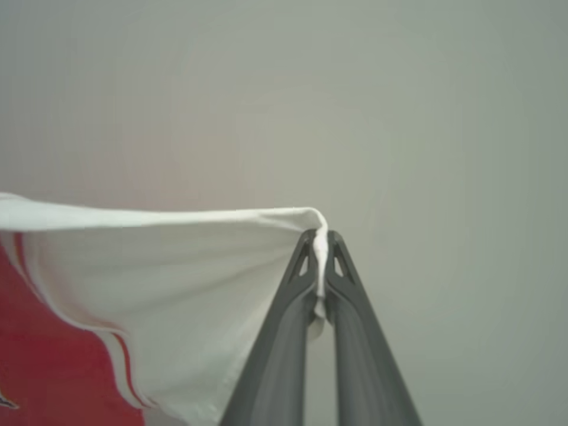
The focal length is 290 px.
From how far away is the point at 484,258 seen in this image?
24.8 cm

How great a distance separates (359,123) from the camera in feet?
0.822

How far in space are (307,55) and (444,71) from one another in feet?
0.393

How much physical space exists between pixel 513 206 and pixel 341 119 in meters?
0.172

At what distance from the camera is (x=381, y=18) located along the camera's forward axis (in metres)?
0.236

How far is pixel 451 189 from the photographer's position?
0.247 metres

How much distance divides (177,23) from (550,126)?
33.7cm

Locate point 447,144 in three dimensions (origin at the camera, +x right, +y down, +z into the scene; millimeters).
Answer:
(145, -61, 245)

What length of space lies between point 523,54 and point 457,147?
0.096 m

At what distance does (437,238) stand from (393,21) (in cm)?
19.4

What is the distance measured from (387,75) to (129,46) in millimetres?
227

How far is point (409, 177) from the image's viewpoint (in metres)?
0.252

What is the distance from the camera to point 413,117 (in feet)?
0.806

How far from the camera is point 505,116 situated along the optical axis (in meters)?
0.234

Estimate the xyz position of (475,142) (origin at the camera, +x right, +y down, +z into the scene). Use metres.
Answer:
(0.169, -0.063, 0.241)

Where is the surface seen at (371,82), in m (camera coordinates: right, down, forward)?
(0.076, -0.114, 0.245)

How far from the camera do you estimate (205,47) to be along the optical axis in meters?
0.253

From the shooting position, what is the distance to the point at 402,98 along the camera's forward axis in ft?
0.802
